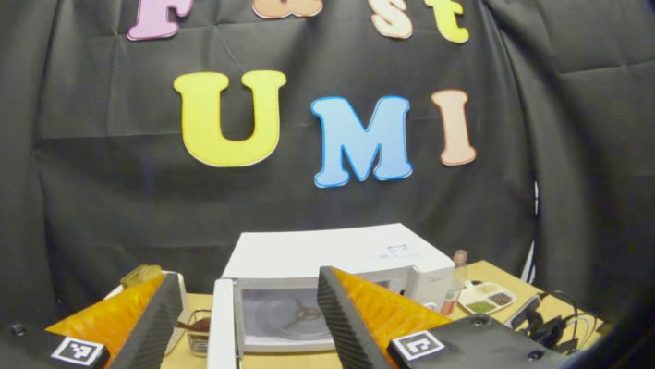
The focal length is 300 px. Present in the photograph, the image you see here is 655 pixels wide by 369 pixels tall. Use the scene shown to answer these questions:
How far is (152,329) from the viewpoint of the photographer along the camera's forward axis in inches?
3.49

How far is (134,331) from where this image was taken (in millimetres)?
79

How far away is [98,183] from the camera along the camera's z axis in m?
0.683

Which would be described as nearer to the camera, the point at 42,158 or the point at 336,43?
the point at 42,158

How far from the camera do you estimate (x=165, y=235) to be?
2.544ft

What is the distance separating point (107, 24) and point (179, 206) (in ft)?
2.541

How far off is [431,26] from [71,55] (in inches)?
55.09

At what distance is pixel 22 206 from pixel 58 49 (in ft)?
2.059

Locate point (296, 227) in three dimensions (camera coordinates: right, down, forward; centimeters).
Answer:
(-9.2, 15.4, 90.8)

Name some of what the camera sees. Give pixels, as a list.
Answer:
- microwave (337,263)

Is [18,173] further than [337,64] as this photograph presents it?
No

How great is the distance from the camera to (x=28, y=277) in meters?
0.497

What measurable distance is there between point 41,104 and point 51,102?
0.148 feet

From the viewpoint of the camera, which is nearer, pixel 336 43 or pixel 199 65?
pixel 199 65

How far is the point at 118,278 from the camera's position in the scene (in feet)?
2.423

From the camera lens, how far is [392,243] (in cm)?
65.2

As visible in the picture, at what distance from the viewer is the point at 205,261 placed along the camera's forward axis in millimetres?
822

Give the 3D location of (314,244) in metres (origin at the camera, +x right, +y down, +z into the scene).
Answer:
(-0.024, 0.155, 0.664)
